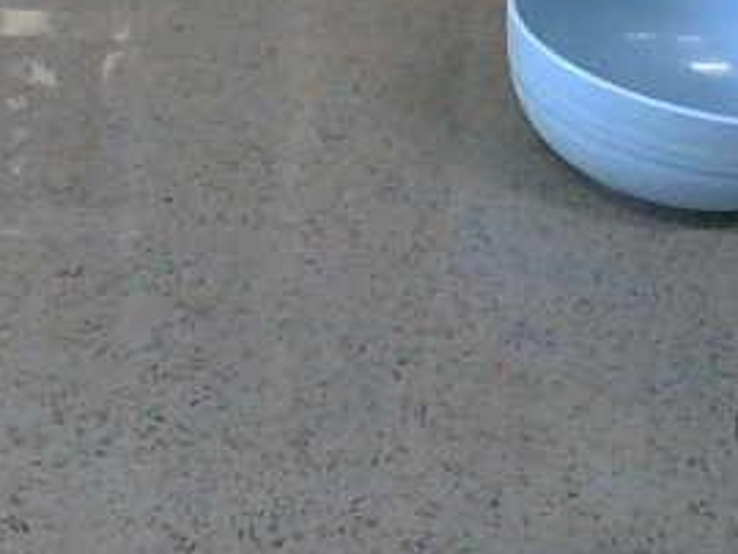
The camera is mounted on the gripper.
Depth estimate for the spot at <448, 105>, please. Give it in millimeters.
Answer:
approx. 448 mm
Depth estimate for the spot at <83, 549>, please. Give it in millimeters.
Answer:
approx. 256 mm
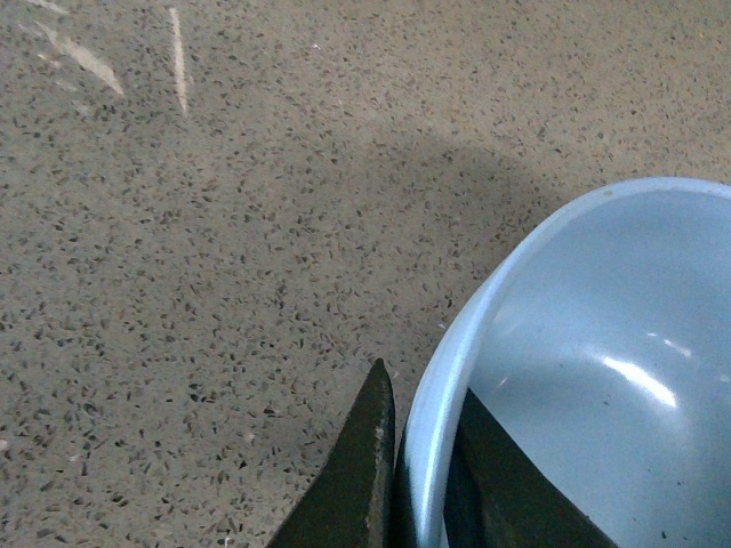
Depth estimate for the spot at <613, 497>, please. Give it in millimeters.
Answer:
approx. 128 mm
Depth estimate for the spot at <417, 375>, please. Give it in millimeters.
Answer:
approx. 150 mm
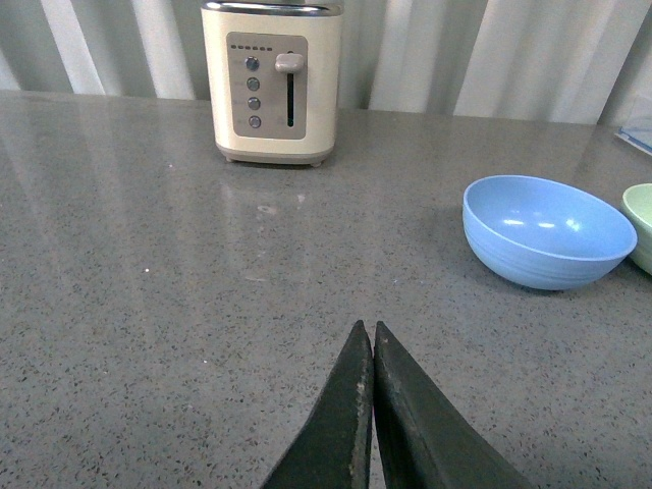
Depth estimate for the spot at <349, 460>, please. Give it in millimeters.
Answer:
approx. 59 mm
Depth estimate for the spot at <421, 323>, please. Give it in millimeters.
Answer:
approx. 299 mm
